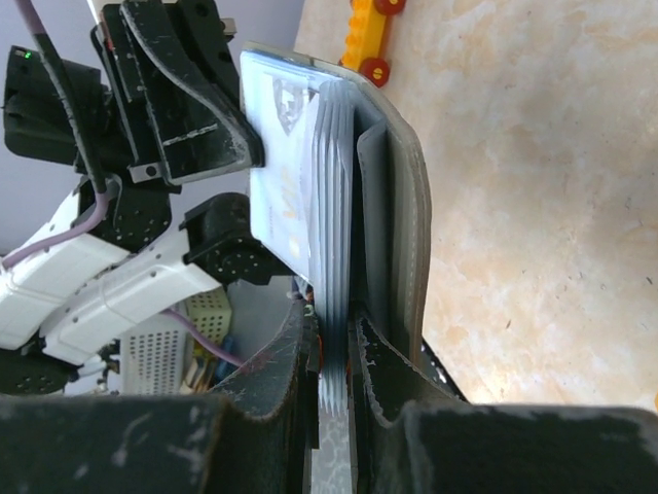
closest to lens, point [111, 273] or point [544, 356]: Point [544, 356]
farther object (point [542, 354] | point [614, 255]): Point [542, 354]
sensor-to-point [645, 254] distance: 21 centimeters
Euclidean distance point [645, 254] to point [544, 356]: 9 centimeters
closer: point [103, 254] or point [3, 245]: Point [103, 254]
